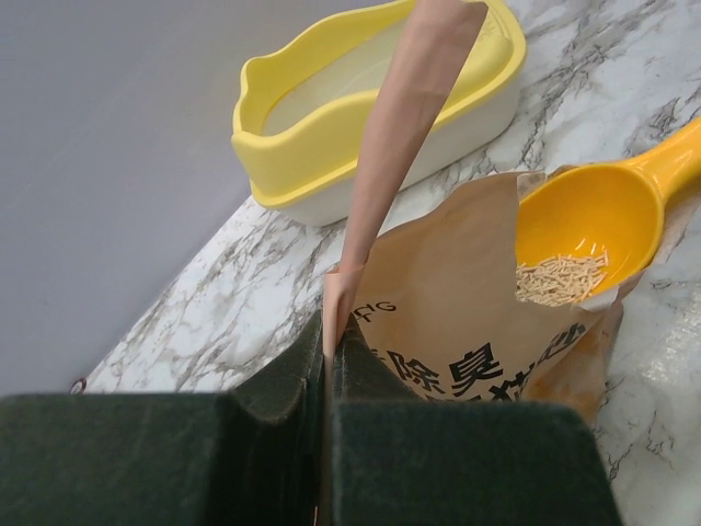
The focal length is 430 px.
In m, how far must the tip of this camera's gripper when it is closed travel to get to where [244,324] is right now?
0.43

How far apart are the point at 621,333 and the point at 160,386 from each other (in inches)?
21.35

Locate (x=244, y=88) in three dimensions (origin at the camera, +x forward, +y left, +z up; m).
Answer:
(0.591, 0.150, 0.249)

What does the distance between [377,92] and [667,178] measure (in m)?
0.31

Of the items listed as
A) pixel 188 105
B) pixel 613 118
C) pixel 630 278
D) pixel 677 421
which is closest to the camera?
pixel 630 278

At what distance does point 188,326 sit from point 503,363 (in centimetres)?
54.3

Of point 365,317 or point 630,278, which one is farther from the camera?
point 630,278

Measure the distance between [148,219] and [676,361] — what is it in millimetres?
669

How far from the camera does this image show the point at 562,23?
547mm

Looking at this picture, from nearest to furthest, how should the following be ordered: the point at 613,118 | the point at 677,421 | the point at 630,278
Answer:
the point at 630,278, the point at 677,421, the point at 613,118

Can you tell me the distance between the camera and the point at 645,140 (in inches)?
15.59

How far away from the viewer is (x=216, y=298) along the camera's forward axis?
620 millimetres

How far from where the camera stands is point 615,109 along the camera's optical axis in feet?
1.42

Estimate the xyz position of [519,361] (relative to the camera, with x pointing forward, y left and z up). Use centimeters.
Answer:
(16.8, -6.6, -3.7)

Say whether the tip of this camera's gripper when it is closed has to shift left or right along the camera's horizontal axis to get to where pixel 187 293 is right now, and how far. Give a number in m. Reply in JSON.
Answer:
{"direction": "left", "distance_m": 0.252}

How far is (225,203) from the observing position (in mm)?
724

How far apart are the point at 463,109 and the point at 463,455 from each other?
1.456ft

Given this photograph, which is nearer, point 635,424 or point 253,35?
point 635,424

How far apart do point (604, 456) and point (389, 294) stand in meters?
0.24

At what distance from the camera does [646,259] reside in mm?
180

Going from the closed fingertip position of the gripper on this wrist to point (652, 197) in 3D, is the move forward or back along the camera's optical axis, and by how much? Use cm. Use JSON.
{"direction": "forward", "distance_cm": 2.5}

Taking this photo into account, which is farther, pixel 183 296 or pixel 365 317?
pixel 183 296

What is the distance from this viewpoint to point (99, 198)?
0.61 metres

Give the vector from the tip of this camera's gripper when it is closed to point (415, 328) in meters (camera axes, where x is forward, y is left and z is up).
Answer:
(-0.002, -0.028, -0.002)

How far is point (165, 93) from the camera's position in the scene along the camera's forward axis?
1.984 feet

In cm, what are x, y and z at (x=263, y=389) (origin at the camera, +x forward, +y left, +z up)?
(8.3, 1.7, -2.3)

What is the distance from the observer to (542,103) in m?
0.49
